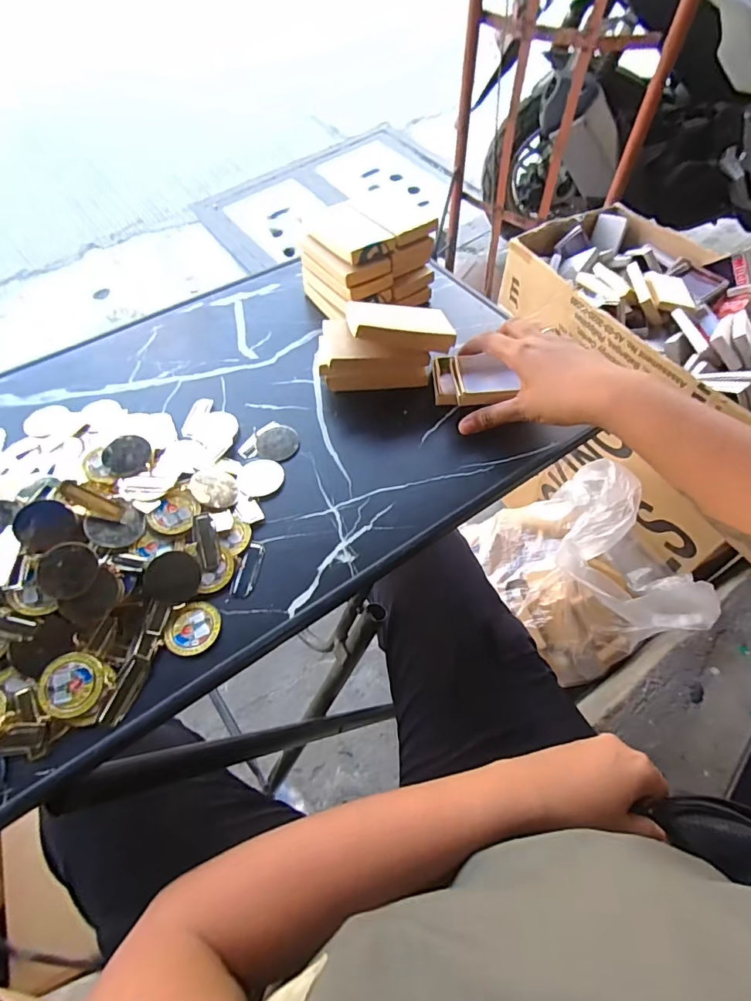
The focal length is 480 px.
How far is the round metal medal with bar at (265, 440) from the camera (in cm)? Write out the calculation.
Opposite edges: (242, 444), (298, 449)
Actual size ≈ 5.0 cm
Size in the image = √((298 − 242)² + (449 − 444)²) = 56 px
Depth = focal length × actual size ÷ size in the image = 480 × 5.0 ÷ 56 = 42.9 cm
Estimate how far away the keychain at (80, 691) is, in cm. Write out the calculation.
Opposite edges: (36, 686), (112, 686)
Actual size ≈ 4.8 cm
Size in the image = 112 − 36 = 76 px
Depth = focal length × actual size ÷ size in the image = 480 × 4.8 ÷ 76 = 30.3 cm
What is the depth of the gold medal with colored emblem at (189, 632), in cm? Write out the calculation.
Opposite edges: (165, 630), (221, 630)
Actual size ≈ 3.9 cm
Size in the image = 221 − 165 = 56 px
Depth = focal length × actual size ÷ size in the image = 480 × 3.9 ÷ 56 = 33.4 cm
